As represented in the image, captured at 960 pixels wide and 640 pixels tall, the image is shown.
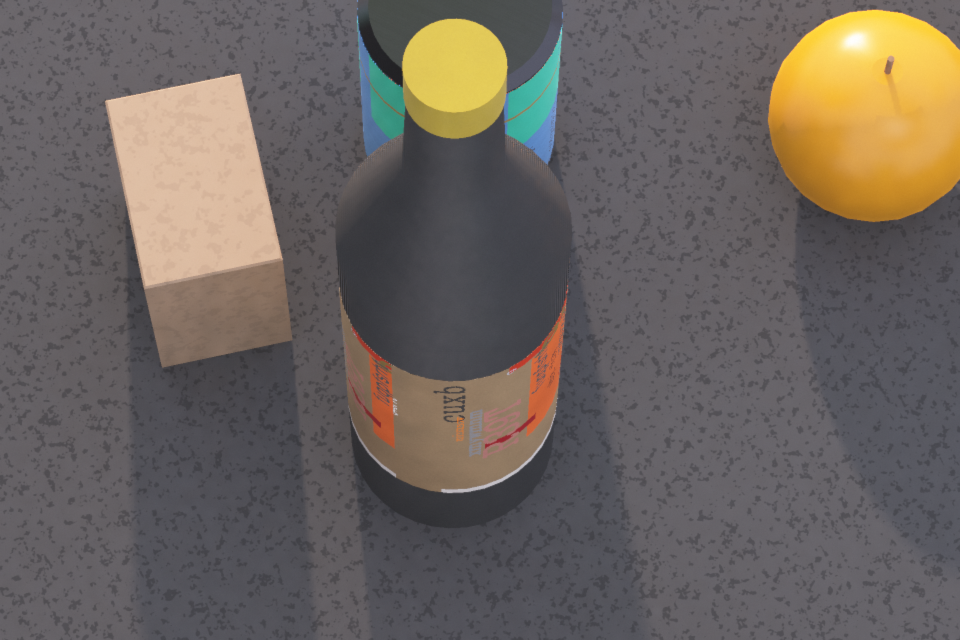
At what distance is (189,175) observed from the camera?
3.667 feet

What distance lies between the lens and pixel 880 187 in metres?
1.15

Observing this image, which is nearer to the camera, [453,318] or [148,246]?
[453,318]

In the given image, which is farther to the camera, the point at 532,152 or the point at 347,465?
the point at 347,465

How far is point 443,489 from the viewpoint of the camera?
1.11 m

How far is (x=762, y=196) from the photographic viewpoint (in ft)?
3.94

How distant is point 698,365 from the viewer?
1.18 m

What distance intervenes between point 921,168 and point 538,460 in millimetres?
178

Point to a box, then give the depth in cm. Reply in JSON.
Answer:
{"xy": [200, 220], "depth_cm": 111.1}

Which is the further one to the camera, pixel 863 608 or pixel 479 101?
pixel 863 608

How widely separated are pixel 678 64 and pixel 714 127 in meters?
0.03

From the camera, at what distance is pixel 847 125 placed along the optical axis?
1139 millimetres

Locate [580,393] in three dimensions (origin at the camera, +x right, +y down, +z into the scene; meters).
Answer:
(0.038, 0.028, 1.170)

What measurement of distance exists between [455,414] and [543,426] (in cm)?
6.9

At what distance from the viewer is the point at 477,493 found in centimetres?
111.7

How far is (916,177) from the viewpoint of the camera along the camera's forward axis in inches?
45.12

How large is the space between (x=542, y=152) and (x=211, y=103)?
0.13m

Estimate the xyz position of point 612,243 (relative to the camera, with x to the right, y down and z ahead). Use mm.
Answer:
(51, -29, 1194)
